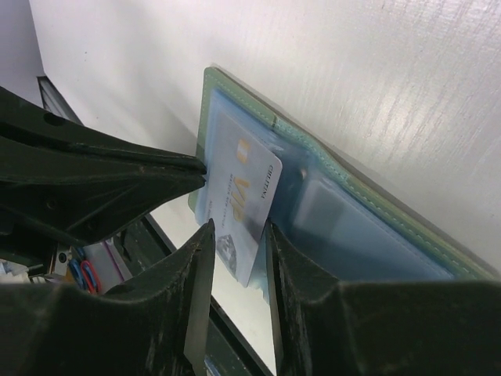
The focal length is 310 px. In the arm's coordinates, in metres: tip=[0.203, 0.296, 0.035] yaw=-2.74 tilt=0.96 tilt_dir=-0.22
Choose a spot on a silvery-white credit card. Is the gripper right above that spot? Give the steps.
Silvery-white credit card: pixel (244, 168)
Going straight down, the gripper lands at: (256, 223)
Gap right in the picture ≈ -0.010 m
Gap up in the picture ≈ 0.027 m
Picture right, in the arm's axes = (cos(yaw), sin(yaw)) = (cos(-2.74), sin(-2.74)) = (-0.920, -0.391)
Picture up, in the arm's axes = (-sin(yaw), cos(yaw)) = (0.391, -0.920)
Move = gap right · picture right + gap up · picture up = -0.010 · (-0.920, -0.391) + 0.027 · (0.391, -0.920) = (0.020, -0.021) m
Target = tip + move = (0.203, 0.296) + (0.020, -0.021) = (0.223, 0.275) m
Distance to move = √(0.020² + (-0.021)²) = 0.029 m
Lined up (within 0.02 m)? 0.029 ≥ 0.02, so no
